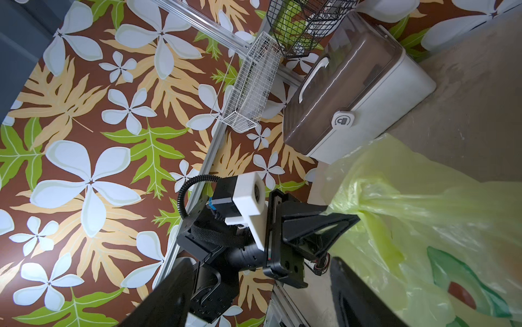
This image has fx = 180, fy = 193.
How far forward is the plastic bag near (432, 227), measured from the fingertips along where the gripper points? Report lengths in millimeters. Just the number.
48

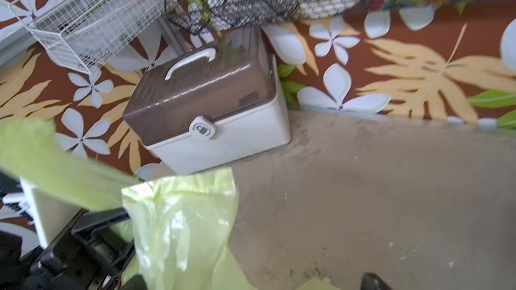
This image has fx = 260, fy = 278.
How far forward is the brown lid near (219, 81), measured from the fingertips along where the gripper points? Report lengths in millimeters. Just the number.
406

